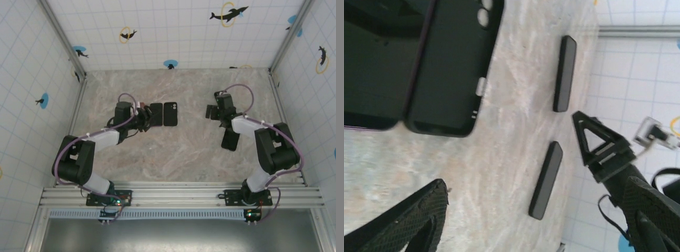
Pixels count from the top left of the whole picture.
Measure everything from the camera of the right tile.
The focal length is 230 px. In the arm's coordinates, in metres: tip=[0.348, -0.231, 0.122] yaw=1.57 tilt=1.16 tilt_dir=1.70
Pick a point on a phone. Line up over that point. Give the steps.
Phone: at (373, 45)
Where the gripper would land: (362, 140)
Offset right in the picture ≈ 0.015 m
Offset up in the picture ≈ 0.055 m
Picture right, in the arm's axes = (cos(yaw), sin(yaw)) = (cos(1.57), sin(1.57)) = (0.001, 1.000)
Picture up, in the arm's axes = (-sin(yaw), cos(yaw)) = (-1.000, 0.001)
Move = offset right × picture right + offset up × picture up = 0.015 × (0.001, 1.000) + 0.055 × (-1.000, 0.001) = (-0.055, 0.015) m
New position = tip + move = (0.348, -0.231) + (-0.055, 0.015) = (0.293, -0.216) m
Distance to move = √((-0.055)² + 0.015²) = 0.057 m
Lined up before moving (within 0.02 m)? 0.057 ≥ 0.02, so no
